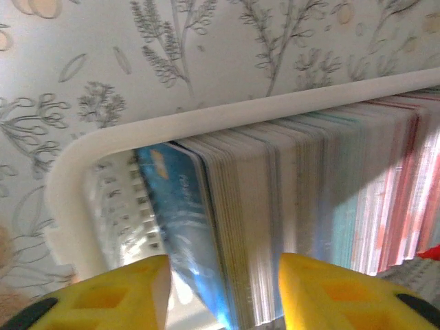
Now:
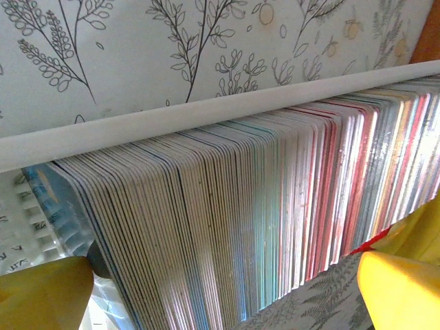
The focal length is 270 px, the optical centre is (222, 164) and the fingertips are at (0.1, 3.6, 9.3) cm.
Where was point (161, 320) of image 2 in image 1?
[246, 286]
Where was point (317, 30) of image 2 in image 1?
[395, 26]
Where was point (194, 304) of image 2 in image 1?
[274, 276]
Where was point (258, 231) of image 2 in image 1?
[337, 214]
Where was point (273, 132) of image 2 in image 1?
[359, 122]
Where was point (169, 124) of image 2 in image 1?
[265, 113]
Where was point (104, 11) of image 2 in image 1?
[206, 19]
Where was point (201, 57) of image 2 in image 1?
[282, 56]
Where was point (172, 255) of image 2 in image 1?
[263, 227]
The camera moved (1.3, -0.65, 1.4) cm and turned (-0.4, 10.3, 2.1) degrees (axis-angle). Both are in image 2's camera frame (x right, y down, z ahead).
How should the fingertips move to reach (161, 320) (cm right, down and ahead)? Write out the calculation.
Match in image 1: (246, 286)
Lens distortion: small
Corrected for the turn = (246, 286) rotated by (0.4, -10.3, -2.1) degrees = (202, 284)
Shift in x = 202 - 161 = 41 px
Pixels from centre = 202 - 222 = -20 px
Depth = (focal length * move right - pixels from centre * move ahead) / shift = (270 * 1.3 - (-20) * 1.4) / 41 = (351 - (-28)) / 41 = 379 / 41 = 9.2 cm
Right of the camera = (x - centre x) * depth / focal length = (161 - 222) * 9.2 / 270 = -2.1 cm
Down from the camera = (y - centre y) * depth / focal length = (320 - 164) * 9.2 / 270 = 5.3 cm
Offset = (right, down, depth) - fingertips = (-2.1, 5.3, 9.2) - (0.1, 3.6, 9.3) = (-2.2, 1.7, -0.1) cm
Between the fingers? maybe
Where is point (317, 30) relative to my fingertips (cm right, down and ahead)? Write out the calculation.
Match in image 1: (395, 26)
Lens distortion: small, but there's too little parallax to triangulate reliably
Estimated depth: about 14.9 cm
Right of the camera = (x - centre x) * depth / focal length = (317 - 222) * 14.9 / 270 = 5.2 cm
Down from the camera = (y - centre y) * depth / focal length = (30 - 164) * 14.9 / 270 = -7.4 cm
Offset = (right, down, depth) - fingertips = (5.2, -7.4, 14.9) - (0.1, 3.6, 9.3) = (5.1, -11.0, 5.6) cm
Between the fingers? no
